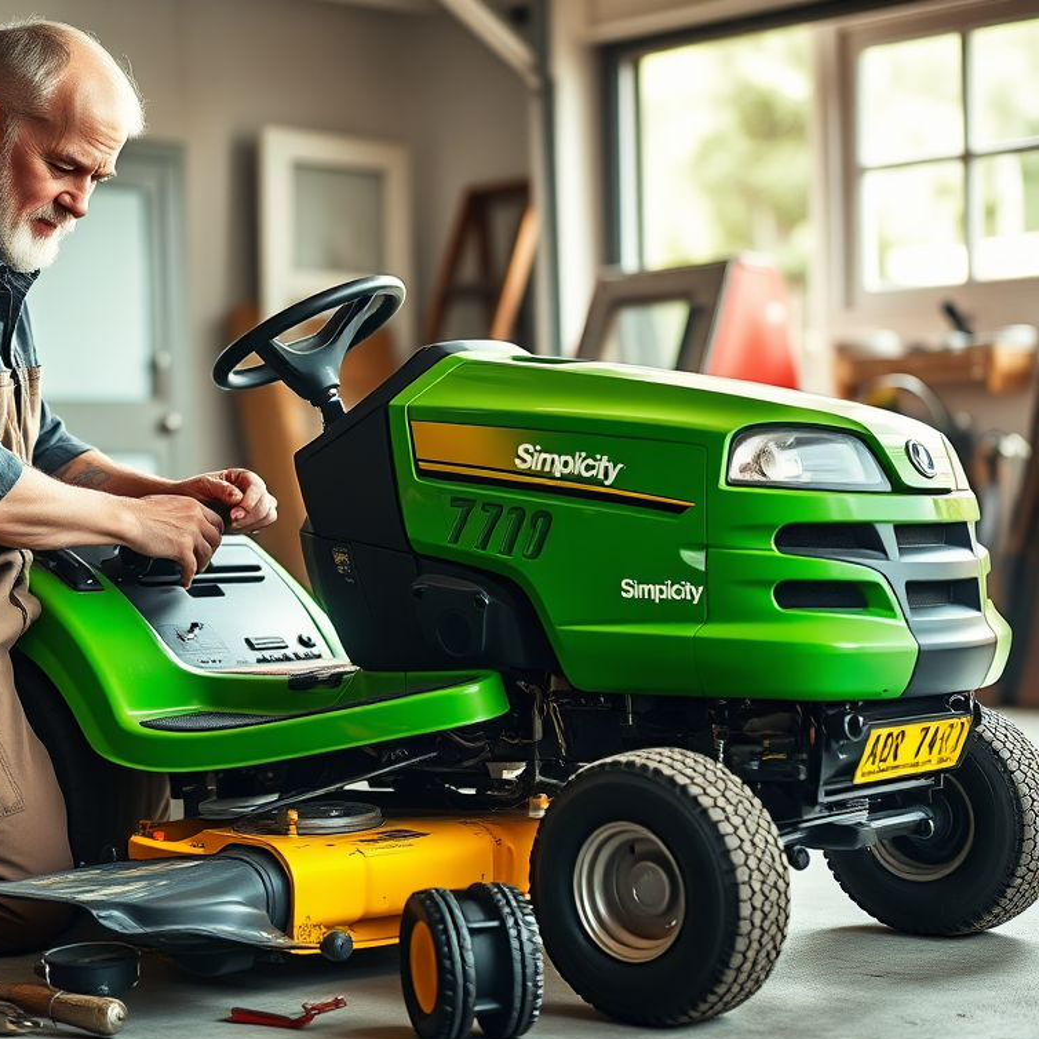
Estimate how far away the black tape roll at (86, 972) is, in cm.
209.0
